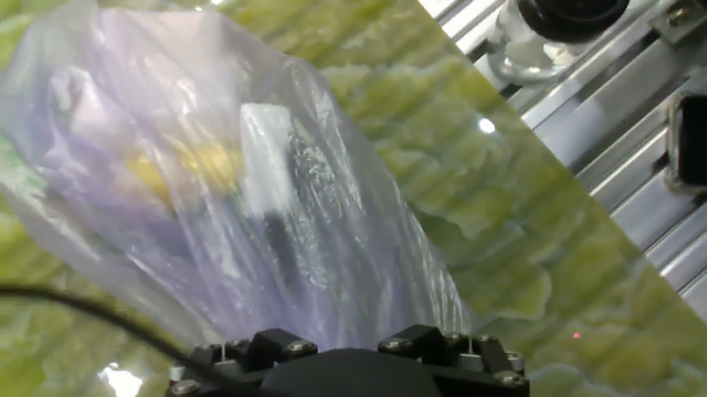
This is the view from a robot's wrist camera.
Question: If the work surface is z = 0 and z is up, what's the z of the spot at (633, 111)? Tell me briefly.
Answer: Relative to the work surface, the height of the spot at (633, 111) is 0 millimetres.

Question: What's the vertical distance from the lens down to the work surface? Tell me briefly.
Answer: The camera is 395 millimetres above the work surface.

